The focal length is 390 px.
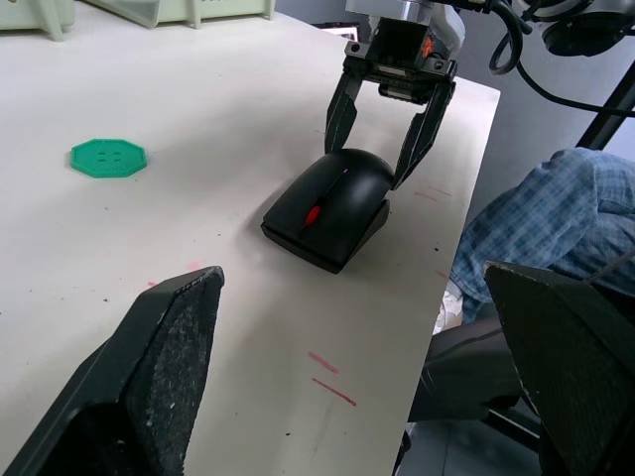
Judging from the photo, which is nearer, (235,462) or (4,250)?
(235,462)

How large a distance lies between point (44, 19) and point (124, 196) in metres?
0.29

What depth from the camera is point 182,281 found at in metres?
0.09

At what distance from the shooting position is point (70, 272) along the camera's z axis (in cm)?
18.9

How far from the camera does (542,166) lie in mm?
864

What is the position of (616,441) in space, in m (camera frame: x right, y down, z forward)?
(0.046, 0.032, 0.060)

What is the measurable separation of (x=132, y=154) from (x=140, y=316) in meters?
0.24

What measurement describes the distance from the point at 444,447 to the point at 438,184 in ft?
2.43

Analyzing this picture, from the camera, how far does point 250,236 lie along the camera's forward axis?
0.24 meters

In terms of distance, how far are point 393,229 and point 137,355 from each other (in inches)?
9.32

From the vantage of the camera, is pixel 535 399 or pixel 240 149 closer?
pixel 535 399

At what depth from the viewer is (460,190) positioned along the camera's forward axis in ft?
1.16

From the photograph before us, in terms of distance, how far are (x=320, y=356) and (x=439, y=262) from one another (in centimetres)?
11.9

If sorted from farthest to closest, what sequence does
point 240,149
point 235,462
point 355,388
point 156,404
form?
point 240,149
point 355,388
point 235,462
point 156,404

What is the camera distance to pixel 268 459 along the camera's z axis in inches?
5.70

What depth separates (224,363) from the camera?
17.1 centimetres

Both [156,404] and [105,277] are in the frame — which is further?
[105,277]

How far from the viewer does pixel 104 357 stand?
6.1cm

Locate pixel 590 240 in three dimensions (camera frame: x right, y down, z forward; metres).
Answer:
(0.603, 0.012, 0.866)

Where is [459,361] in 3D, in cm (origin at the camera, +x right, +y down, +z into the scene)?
(16.2, 14.7, 45.3)

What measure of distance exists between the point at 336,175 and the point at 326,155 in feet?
0.10

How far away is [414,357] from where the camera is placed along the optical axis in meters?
0.20

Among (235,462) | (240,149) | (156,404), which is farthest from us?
(240,149)
